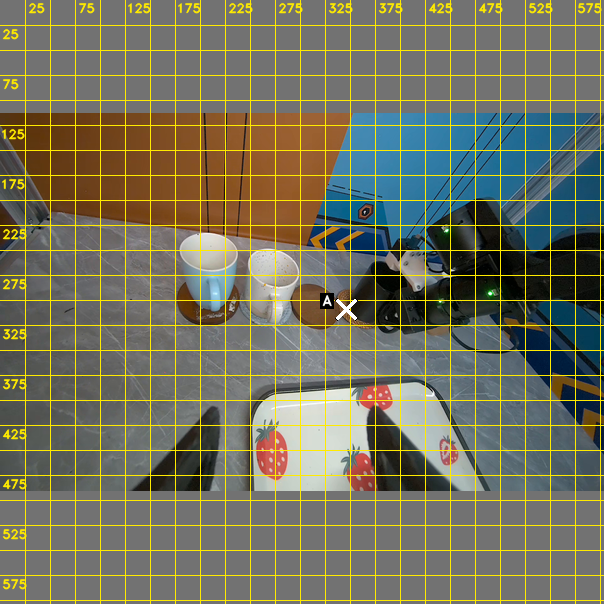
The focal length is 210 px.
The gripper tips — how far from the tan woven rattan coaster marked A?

41.1 centimetres

